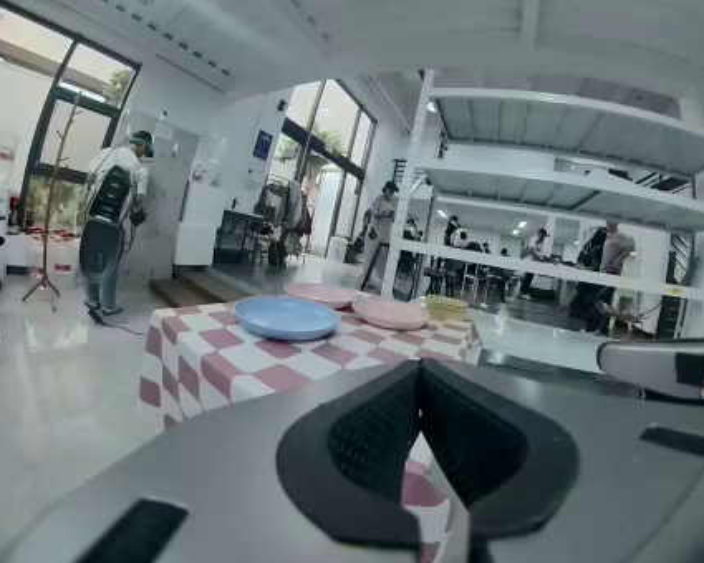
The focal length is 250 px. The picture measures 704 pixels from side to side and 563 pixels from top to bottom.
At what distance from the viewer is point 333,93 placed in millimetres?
4919

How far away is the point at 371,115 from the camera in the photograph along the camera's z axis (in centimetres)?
619.4

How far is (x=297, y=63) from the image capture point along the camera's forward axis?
7.329 ft

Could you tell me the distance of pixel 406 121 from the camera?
250.56 inches

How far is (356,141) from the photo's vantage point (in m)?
6.22

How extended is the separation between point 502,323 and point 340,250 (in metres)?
4.95

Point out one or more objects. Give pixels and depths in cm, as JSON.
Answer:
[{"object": "blue plate", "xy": [289, 315], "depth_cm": 67.3}]

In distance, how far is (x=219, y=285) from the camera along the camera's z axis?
9.261 feet

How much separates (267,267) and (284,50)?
9.631 feet

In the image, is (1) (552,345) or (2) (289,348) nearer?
(2) (289,348)

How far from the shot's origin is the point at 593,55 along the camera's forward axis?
79.5 centimetres

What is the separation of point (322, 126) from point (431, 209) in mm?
4646

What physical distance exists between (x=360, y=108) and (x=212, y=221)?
16.614ft

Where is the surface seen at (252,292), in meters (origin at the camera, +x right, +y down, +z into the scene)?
(-1.064, 0.128, 2.730)

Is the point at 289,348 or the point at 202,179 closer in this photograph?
the point at 289,348

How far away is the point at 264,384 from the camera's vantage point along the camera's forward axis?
37.7cm

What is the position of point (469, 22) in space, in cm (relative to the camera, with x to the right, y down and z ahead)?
(77.6, -198.9, 115.1)

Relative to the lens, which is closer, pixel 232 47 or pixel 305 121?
pixel 232 47
